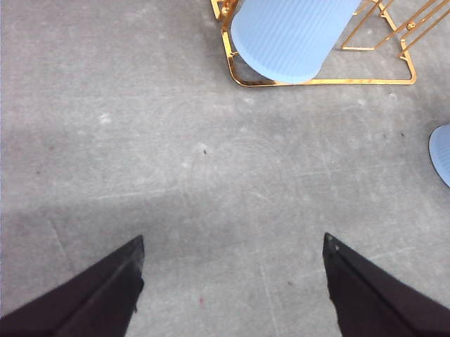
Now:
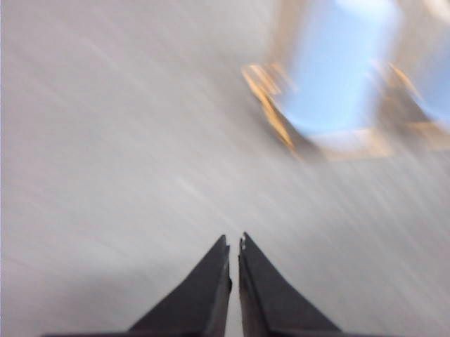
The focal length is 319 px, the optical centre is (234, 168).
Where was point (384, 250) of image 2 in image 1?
[307, 201]
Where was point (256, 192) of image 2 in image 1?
[181, 123]
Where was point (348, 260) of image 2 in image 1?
[268, 209]
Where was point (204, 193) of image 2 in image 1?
[117, 118]
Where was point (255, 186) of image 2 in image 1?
[182, 115]
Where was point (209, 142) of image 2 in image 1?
[130, 47]
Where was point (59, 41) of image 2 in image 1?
out of view
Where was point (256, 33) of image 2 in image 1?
out of view
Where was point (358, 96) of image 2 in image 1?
[317, 25]
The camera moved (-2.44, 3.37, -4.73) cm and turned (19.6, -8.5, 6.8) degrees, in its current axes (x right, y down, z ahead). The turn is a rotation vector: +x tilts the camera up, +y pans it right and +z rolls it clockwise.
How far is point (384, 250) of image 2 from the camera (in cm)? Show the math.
Match in image 1: (307, 201)
Lens distortion: small
Without the rotation = (307, 201) rotated by (-19.6, 8.5, -6.8) degrees = (381, 311)
Shift in y = 311 - 250 = 61 px
Pixels from centre = 311 - 168 = 143 px
Depth = (focal length · move down - pixels from centre · move ahead) / shift = (319 · 3.37 - 143 · (-4.73)) / 61 = (1075.03 - (-676.39)) / 61 = 1751.42 / 61 = 28.7 cm
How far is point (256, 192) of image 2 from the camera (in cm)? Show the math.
Match in image 1: (181, 123)
Lens distortion: small
Without the rotation = (181, 123) rotated by (-19.6, 8.5, -6.8) degrees = (230, 237)
Shift in y = 237 - 192 = 45 px
Pixels from centre = 237 - 168 = 69 px
Depth = (focal length · move down - pixels from centre · move ahead) / shift = (319 · 3.37 - 69 · (-4.73)) / 45 = (1075.03 - (-326.37)) / 45 = 1401.4 / 45 = 31.1 cm
